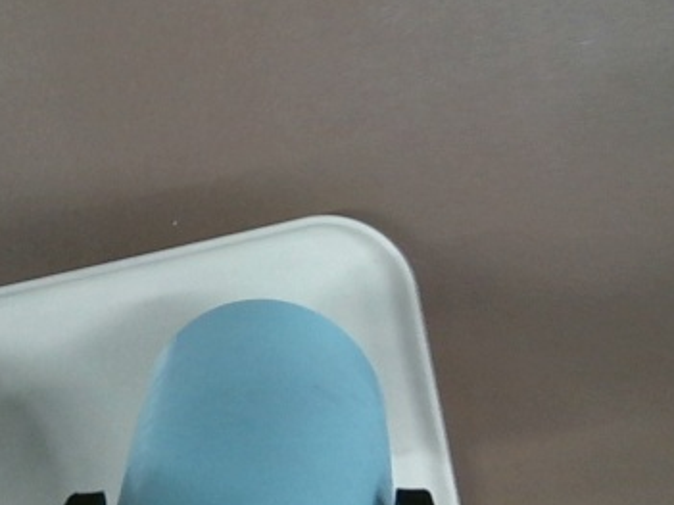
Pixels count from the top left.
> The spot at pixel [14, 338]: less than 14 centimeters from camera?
No.
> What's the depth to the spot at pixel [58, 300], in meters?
0.280 meters.
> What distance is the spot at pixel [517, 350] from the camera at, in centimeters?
29.8 centimeters.
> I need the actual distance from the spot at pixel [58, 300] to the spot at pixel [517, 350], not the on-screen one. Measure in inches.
7.1 inches.
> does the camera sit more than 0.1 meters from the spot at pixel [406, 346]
Yes.
